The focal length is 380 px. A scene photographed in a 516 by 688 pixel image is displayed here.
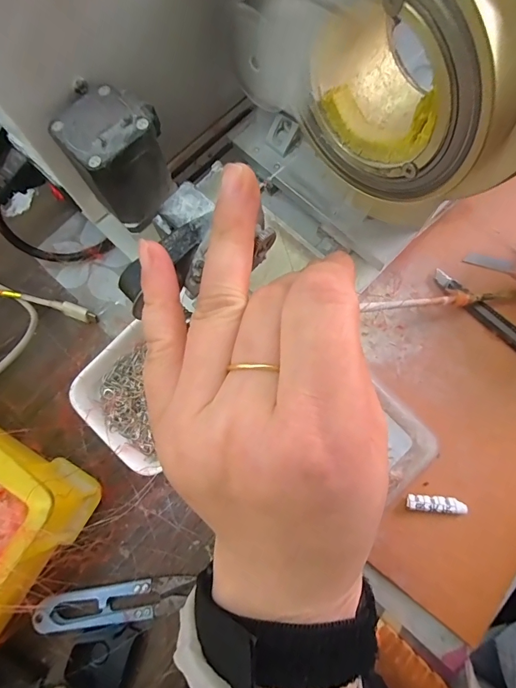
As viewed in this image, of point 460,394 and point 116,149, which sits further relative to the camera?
point 460,394

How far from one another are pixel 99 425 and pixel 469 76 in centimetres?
24.0

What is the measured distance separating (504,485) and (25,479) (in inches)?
10.90

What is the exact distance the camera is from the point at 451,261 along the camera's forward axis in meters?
0.286

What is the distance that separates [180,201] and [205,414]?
0.096m

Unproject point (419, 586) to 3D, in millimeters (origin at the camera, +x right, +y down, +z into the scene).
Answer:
(96, 145, 230)

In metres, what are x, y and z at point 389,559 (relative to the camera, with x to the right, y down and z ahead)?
(0.080, 0.131, 0.233)

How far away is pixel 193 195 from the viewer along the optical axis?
16.2 cm

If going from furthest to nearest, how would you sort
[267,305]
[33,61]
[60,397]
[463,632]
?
[60,397]
[463,632]
[33,61]
[267,305]

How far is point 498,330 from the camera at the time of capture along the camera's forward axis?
0.872ft

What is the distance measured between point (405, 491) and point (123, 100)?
0.278m

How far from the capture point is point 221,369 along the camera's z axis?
11.8 centimetres

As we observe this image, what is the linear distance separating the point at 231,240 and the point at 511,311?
0.806 ft

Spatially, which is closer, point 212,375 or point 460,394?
point 212,375

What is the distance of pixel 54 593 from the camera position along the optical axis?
0.232 meters

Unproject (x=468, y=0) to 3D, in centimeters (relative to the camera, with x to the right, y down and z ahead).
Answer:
(5.6, -9.1, 10.1)

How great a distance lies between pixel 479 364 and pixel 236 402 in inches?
8.82

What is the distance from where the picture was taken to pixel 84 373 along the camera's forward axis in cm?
24.2

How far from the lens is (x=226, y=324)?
0.120 metres

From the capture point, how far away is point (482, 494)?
0.241 metres

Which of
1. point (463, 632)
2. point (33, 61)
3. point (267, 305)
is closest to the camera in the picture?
point (267, 305)

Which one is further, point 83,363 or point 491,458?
point 83,363

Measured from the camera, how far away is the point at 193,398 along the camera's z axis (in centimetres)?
11.8
